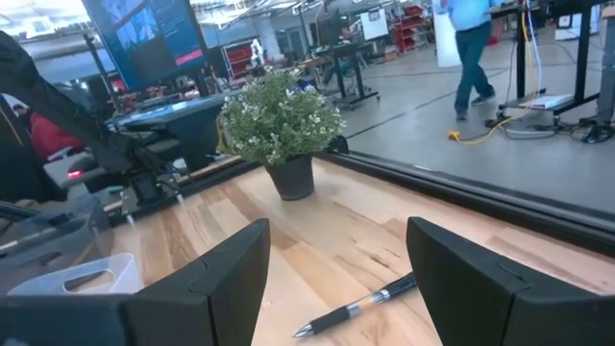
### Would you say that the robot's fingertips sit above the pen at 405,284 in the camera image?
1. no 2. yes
2.

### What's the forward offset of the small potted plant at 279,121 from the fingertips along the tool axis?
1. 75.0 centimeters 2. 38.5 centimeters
2.

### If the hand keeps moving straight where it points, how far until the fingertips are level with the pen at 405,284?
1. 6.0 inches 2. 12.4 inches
1.

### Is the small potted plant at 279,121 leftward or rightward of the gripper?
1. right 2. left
2.

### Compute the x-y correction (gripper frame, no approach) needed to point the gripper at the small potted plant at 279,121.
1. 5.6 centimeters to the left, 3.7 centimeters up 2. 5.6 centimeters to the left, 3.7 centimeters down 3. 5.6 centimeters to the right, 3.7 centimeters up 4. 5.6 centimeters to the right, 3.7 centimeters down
2.

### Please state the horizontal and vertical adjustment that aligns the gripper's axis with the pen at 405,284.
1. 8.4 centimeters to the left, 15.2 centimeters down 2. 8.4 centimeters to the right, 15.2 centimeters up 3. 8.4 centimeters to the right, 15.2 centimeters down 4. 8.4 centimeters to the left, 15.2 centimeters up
3.

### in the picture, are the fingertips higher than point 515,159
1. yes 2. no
2.

